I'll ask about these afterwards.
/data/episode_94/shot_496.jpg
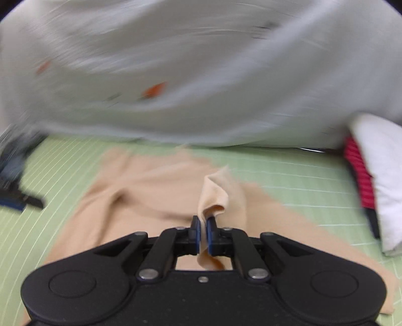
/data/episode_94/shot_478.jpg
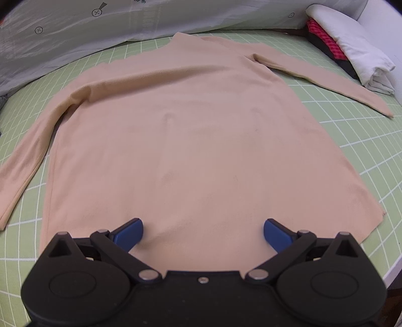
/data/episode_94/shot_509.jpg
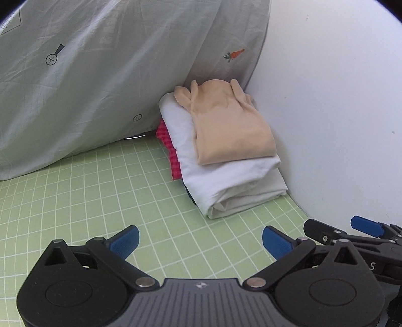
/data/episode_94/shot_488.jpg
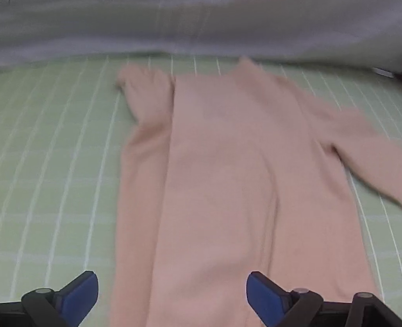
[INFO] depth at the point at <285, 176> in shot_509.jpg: 43 centimeters
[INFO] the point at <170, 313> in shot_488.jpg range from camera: 21 centimeters
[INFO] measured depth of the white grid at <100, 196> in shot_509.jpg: 35 centimeters
